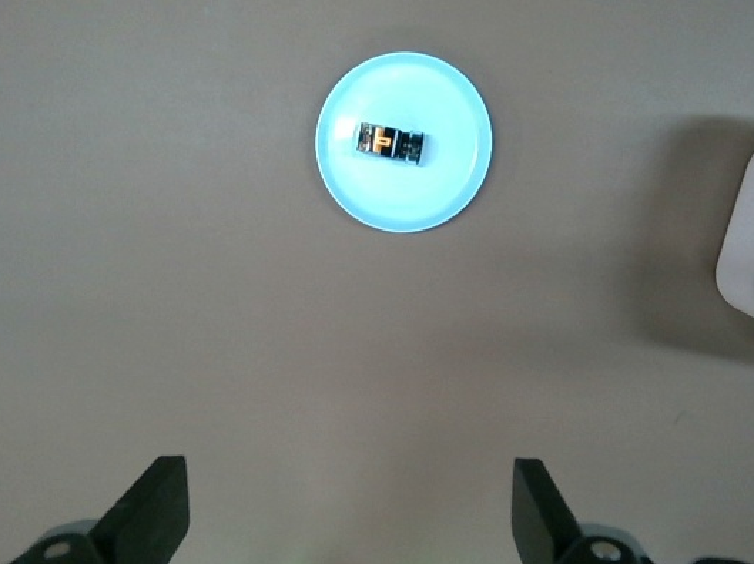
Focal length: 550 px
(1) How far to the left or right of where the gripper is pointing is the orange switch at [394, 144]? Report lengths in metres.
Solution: 0.019 m right
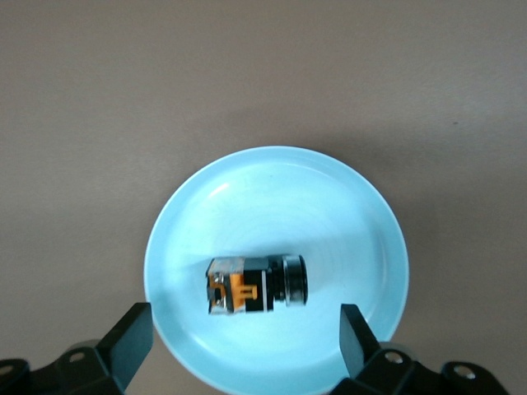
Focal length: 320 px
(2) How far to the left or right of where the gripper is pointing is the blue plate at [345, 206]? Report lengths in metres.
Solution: 0.067 m right
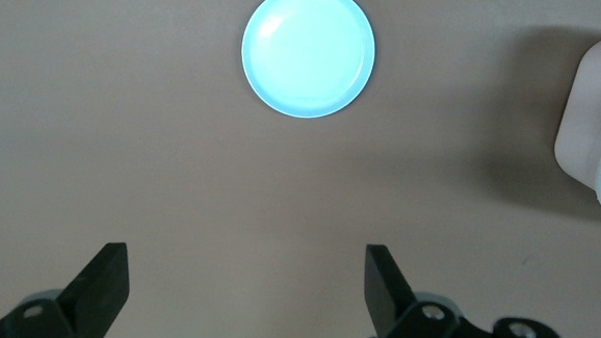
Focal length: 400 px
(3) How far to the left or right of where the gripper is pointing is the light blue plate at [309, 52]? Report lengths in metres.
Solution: 0.063 m right
